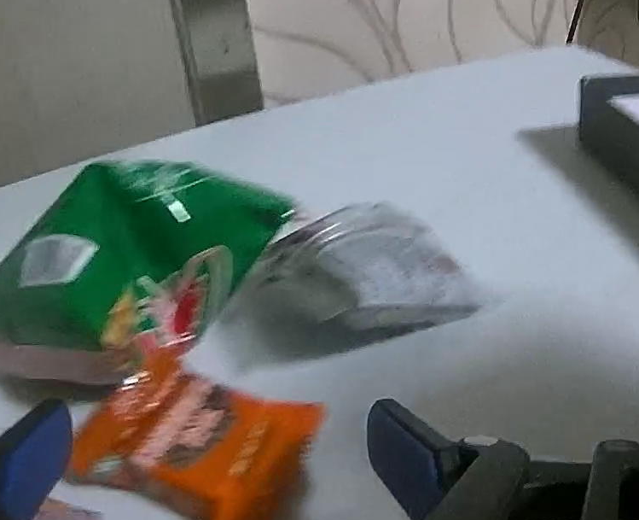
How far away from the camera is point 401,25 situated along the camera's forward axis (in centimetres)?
59.1

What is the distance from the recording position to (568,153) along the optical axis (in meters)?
0.355

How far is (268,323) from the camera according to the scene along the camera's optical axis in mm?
254

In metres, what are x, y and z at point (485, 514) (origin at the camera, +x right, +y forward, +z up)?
(0.023, 0.079, -0.034)

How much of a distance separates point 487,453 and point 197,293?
0.153 metres

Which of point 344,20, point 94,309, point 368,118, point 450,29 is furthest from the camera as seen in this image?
point 450,29

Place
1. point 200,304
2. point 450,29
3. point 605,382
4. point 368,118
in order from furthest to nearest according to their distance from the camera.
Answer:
point 450,29, point 368,118, point 200,304, point 605,382

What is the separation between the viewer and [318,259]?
0.225 meters

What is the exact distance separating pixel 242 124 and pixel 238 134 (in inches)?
0.69

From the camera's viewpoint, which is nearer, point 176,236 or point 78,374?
point 78,374

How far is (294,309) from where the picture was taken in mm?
260

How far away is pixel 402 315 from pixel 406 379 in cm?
2.4

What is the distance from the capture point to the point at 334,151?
1.251ft

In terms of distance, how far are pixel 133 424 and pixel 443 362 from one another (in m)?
0.112

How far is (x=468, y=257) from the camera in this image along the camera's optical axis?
11.05 inches

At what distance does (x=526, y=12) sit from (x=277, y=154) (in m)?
0.417

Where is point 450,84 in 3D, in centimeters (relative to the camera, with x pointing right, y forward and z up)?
(10.2, 46.2, 13.1)

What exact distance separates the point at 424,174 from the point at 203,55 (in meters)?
0.225

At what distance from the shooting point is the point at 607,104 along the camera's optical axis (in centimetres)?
31.4

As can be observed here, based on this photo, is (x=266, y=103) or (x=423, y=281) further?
(x=266, y=103)

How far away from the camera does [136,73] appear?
0.468 m

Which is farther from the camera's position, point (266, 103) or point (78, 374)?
point (266, 103)

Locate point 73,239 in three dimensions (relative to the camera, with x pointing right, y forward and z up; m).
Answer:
(-0.078, 0.190, 0.007)
